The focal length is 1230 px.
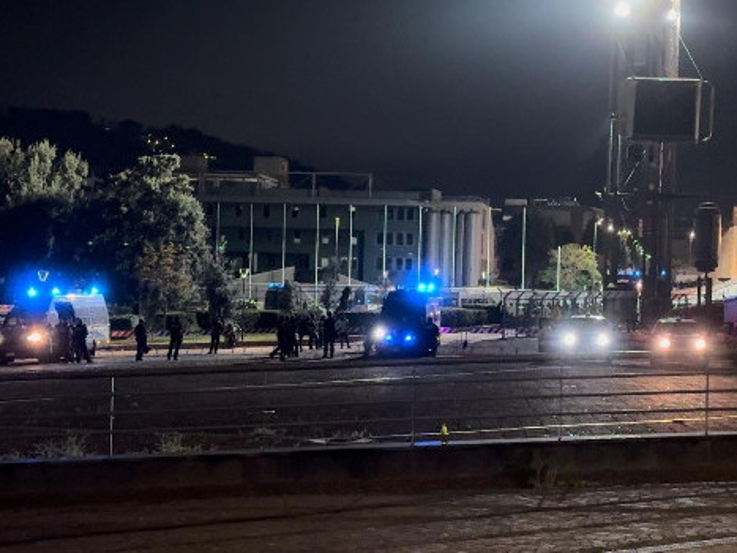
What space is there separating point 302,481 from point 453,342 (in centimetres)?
3905

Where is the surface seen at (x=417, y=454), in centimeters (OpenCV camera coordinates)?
(47, 172, 1183)

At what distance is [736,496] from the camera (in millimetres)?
11458

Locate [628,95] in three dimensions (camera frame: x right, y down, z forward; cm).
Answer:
(592, -411, 2774)

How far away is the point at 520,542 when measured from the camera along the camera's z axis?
30.8 feet

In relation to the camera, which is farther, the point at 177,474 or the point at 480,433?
the point at 480,433

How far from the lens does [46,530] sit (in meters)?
9.86

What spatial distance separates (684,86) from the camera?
27.2m

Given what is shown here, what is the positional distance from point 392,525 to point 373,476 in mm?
1756

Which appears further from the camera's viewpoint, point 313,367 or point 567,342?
point 567,342

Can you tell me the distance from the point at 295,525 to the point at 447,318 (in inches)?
2426

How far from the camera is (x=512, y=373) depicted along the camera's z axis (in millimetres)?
21419

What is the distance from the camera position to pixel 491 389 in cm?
2247

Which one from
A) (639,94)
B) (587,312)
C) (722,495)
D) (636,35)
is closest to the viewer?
(722,495)

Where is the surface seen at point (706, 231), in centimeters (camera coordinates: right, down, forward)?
(874, -116, 3152)

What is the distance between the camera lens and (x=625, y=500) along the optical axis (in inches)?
446

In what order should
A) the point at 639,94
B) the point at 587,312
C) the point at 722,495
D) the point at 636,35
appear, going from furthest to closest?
the point at 587,312
the point at 636,35
the point at 639,94
the point at 722,495

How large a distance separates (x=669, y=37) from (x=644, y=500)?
23.6m

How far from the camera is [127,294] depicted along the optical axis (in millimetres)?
67494

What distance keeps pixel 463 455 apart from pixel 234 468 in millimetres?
2216

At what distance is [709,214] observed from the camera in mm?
30865

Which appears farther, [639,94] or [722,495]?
[639,94]

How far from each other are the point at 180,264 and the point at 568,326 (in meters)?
32.8
